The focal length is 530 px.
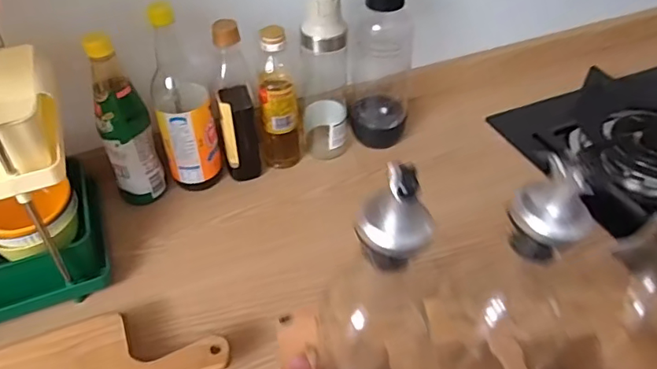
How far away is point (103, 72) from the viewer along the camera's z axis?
2.021 ft

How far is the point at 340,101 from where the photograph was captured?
0.791m

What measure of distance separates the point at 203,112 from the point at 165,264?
0.206 m

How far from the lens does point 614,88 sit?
2.900 feet

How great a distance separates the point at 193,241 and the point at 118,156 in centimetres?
15.3

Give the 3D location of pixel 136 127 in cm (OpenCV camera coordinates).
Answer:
(-25.0, -7.4, 66.0)

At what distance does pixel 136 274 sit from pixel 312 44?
37.7cm

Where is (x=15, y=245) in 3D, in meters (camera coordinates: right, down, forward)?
(-0.396, 0.077, 0.640)

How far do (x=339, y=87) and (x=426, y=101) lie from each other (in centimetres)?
20.2

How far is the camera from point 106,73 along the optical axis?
61.8 cm

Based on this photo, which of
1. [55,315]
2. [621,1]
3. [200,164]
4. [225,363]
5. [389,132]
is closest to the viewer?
[225,363]

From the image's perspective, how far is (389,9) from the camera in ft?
2.307

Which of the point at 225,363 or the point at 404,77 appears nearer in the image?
the point at 225,363

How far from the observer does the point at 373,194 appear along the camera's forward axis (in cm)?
80.9

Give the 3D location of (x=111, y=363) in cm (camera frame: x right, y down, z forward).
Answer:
(-22.4, 18.2, 53.8)

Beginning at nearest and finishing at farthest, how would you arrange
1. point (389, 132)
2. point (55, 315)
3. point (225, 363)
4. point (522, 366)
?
point (522, 366) < point (225, 363) < point (55, 315) < point (389, 132)

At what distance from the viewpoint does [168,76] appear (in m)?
0.653

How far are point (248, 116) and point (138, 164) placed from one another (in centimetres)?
16.5

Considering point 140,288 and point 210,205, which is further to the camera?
point 210,205

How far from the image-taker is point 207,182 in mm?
777

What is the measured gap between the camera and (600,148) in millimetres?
797

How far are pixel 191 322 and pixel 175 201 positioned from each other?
0.628ft

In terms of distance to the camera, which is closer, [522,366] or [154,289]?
[522,366]
